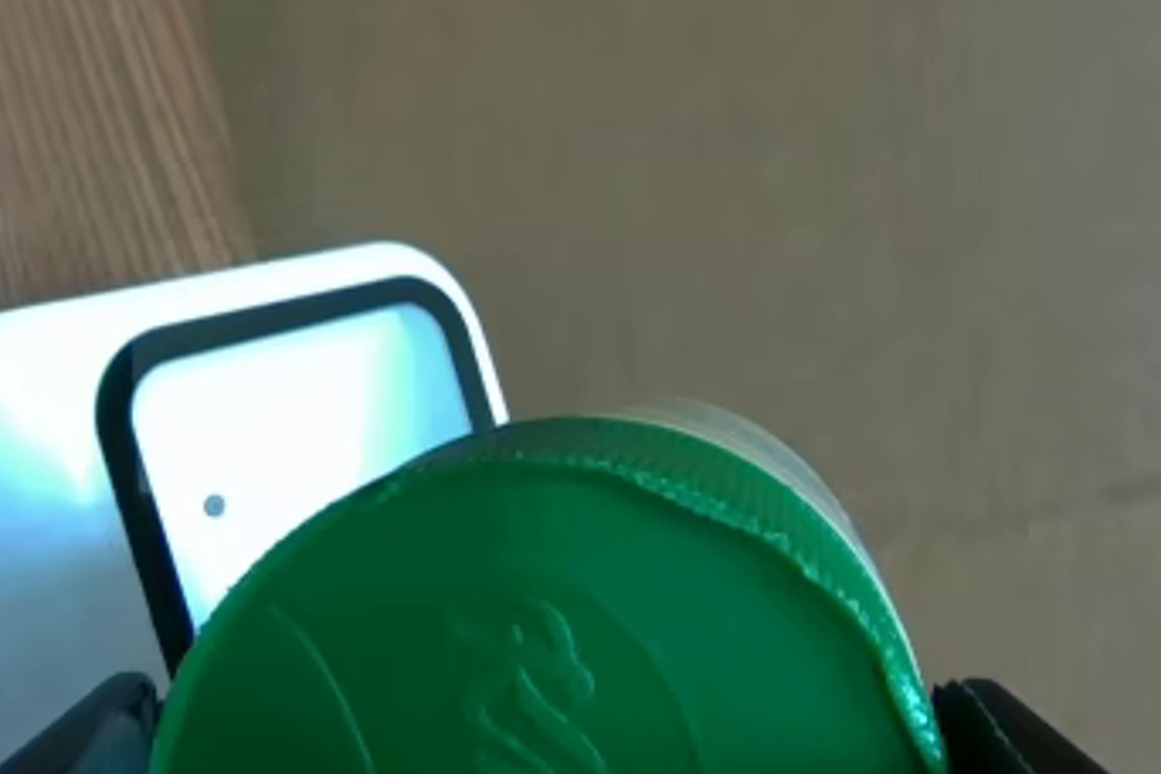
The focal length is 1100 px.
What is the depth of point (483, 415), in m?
0.23
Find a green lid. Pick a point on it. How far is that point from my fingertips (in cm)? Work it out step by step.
Where the fingertips would meet: at (581, 739), depth ≈ 9.5 cm
Green lid: at (551, 711), depth ≈ 7.8 cm
Ahead = object depth − fingertip depth = 7.8 − 9.5 = -1.7 cm
Right of the fingertips ≈ -0.2 cm
Down from the fingertips ≈ -0.8 cm
Distance = √(ahead² + right² + down²) = √((-1.7)² + (-0.2)² + (-0.8)²) = 1.9 cm
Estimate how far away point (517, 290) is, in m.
0.31
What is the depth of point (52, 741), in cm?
7.5
